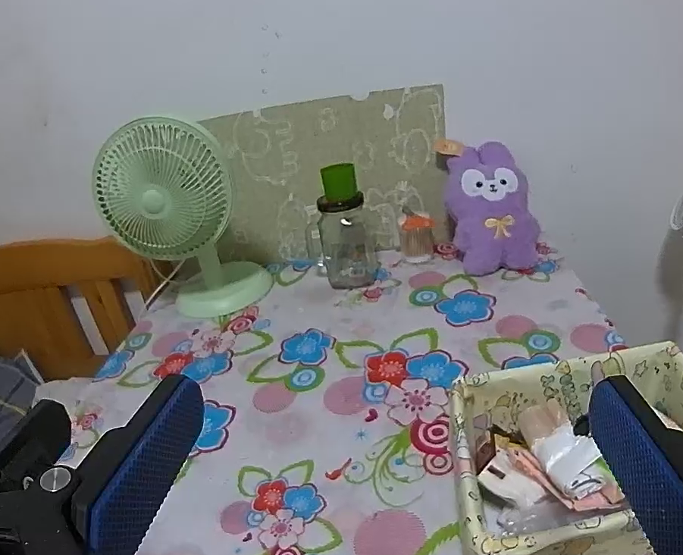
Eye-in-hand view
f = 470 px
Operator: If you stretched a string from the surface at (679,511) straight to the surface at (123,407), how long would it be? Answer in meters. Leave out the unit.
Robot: 0.604
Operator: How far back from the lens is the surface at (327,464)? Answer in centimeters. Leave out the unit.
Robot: 41.7
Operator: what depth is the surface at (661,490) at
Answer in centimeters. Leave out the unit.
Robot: 6.7
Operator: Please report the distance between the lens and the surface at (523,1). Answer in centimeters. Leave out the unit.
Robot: 63.2
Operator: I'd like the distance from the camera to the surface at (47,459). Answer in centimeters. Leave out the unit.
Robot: 11.6
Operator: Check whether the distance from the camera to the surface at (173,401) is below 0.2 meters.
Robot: yep
